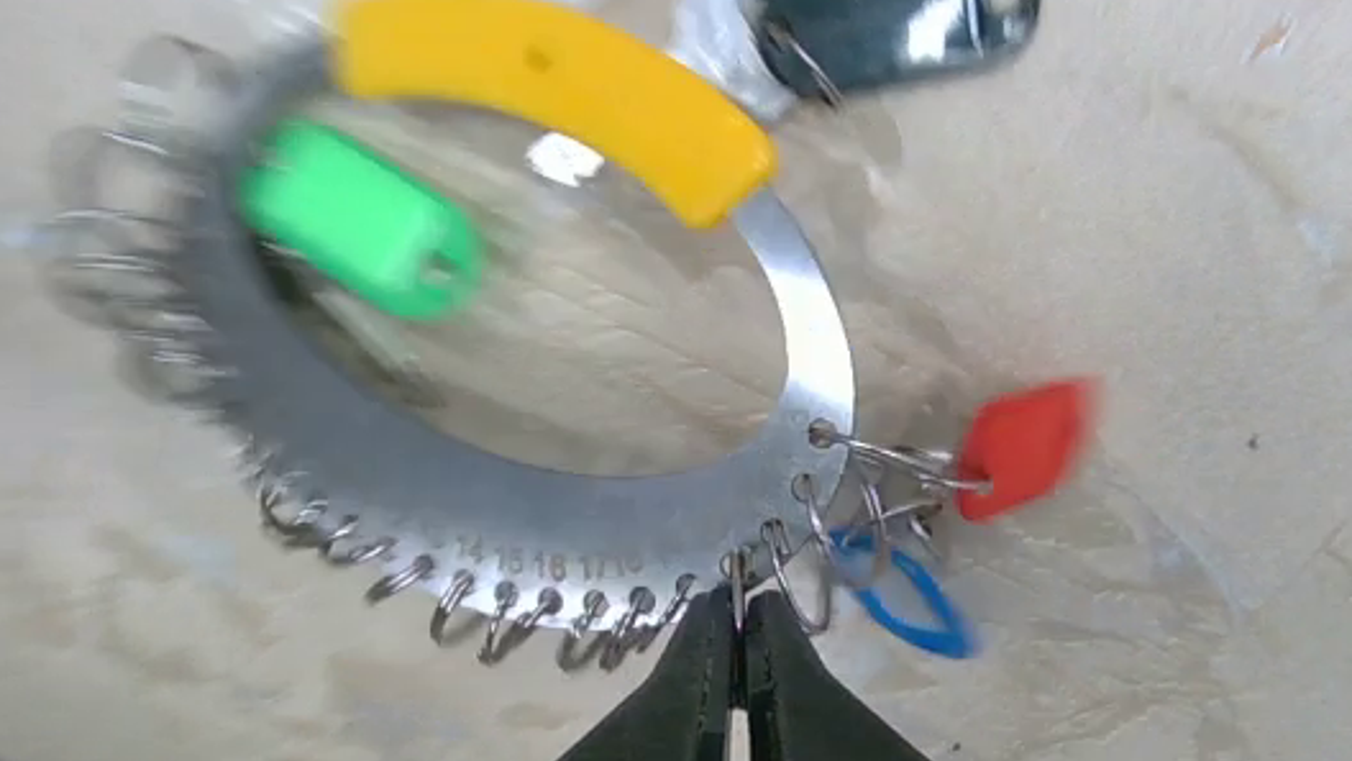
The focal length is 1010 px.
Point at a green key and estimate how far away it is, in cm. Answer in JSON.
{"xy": [326, 198], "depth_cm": 17.2}
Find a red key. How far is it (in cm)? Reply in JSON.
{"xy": [1025, 436], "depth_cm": 18.7}
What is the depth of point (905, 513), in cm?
20.2
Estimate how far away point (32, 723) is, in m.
0.221
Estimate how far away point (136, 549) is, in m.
0.207
